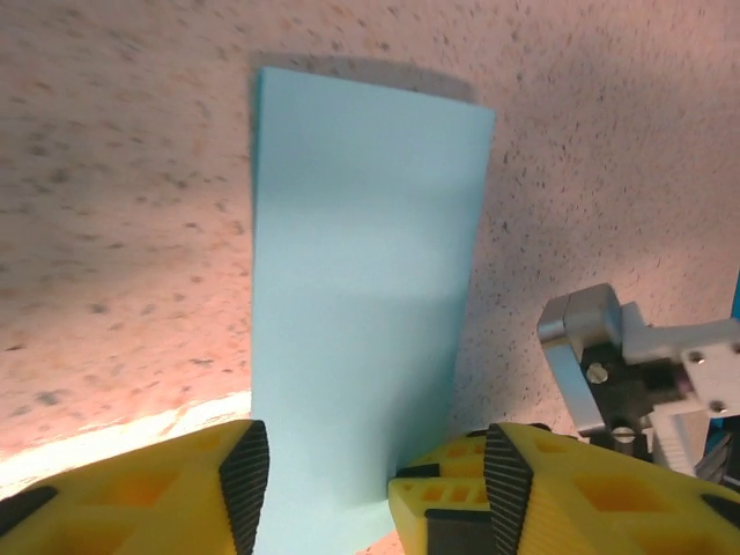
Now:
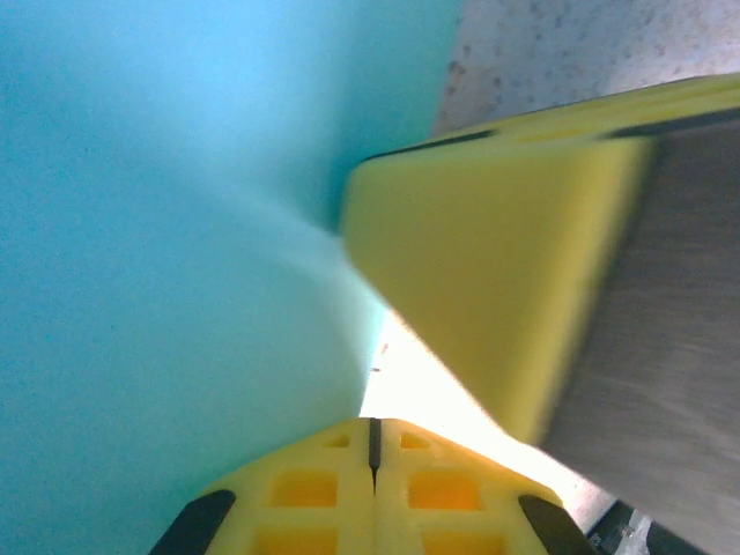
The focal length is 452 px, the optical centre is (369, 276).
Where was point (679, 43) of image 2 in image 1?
[558, 175]
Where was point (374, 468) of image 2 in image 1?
on the gripper
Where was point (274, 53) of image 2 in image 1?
[300, 259]
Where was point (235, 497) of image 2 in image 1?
on the gripper
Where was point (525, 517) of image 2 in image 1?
on the gripper
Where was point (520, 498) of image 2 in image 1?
on the gripper
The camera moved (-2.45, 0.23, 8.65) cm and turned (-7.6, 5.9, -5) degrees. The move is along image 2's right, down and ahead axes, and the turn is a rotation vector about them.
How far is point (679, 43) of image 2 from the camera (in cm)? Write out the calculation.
In image 1: (558, 175)
Lens distortion: small
Without the rotation = (558, 175) rotated by (7.6, -5.9, 5) degrees = (522, 130)
Parallax in x = 522 - 679 = -157 px
Pixels from centre = 522 - 369 = 153 px
Depth = (focal length × move right - pixels from centre × move ahead) / parallax = (452 × (-2.45) - 153 × 8.65) / (-157) = (-1107.4 - 1323.45) / (-157) = -2430.85 / (-157) = 15.5 cm
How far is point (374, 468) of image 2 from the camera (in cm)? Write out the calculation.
In image 1: it moves with the camera, so can't triangulate
Estimated depth ≈ 6.9 cm
